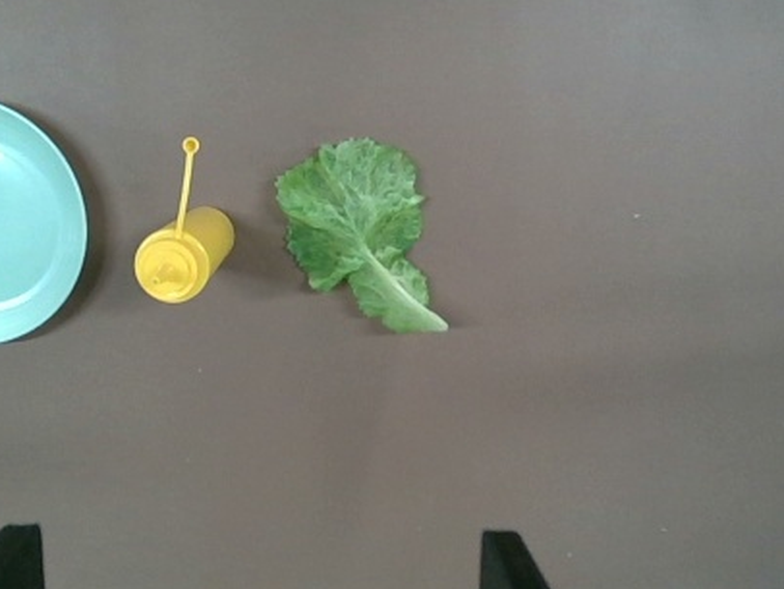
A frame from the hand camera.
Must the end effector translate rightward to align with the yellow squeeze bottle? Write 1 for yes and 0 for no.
0
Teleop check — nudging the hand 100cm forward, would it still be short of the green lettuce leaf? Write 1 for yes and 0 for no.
0
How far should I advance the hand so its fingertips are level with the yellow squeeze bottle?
I'd say 30.5cm.
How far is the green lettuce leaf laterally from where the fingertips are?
Maybe 3.9cm to the right.
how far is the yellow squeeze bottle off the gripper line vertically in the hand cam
3.8cm up in the wrist view.
